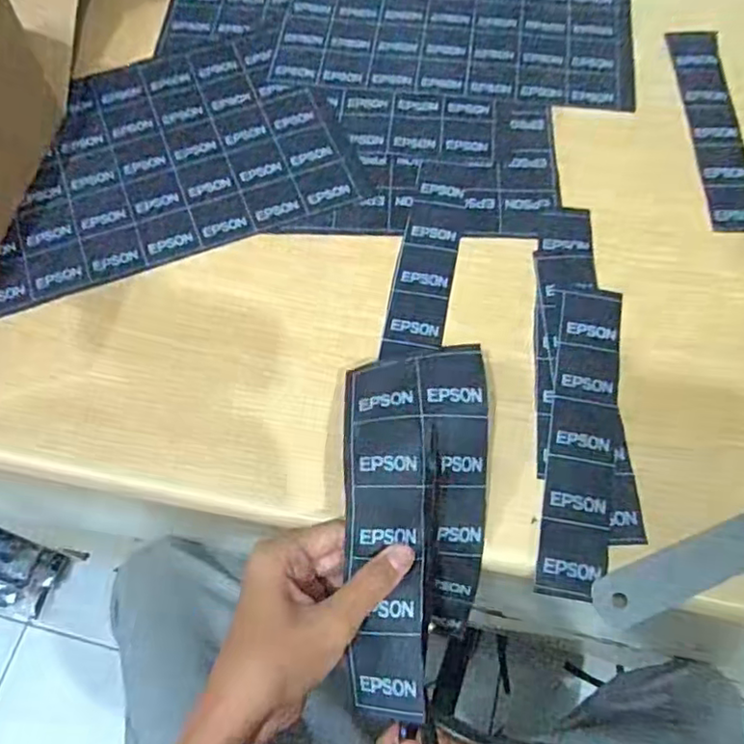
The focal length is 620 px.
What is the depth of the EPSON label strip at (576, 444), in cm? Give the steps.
Edges: (596, 289), (568, 599)
Real size ≈ 19.2 cm
Size in pixels = √((596 − 568)² + (599 − 289)²) = 311 px
Distance = focal length × real size ÷ size in pixels = 620 × 19.2 ÷ 311 = 38.3 cm
